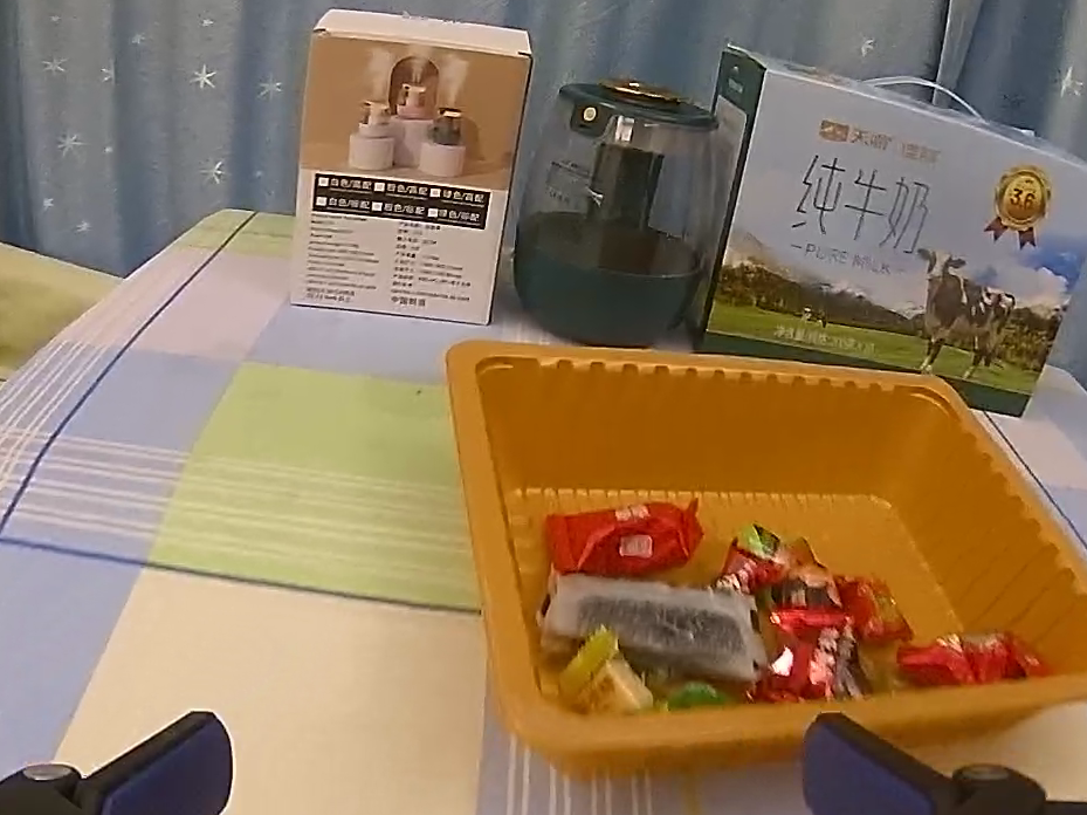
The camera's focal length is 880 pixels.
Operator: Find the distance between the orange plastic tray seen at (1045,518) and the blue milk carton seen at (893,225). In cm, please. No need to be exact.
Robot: Looks like 25 cm.
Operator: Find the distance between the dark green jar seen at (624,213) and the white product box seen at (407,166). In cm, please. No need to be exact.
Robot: Looks like 13 cm.
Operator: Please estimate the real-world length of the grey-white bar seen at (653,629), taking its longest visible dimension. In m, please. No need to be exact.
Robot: Around 0.09 m, longest side.
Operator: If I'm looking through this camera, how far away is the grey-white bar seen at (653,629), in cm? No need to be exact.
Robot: I'd say 32 cm.
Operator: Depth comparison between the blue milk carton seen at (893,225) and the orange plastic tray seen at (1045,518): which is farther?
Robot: The blue milk carton is further.
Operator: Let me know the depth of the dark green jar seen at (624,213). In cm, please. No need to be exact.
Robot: Estimated at 51 cm.
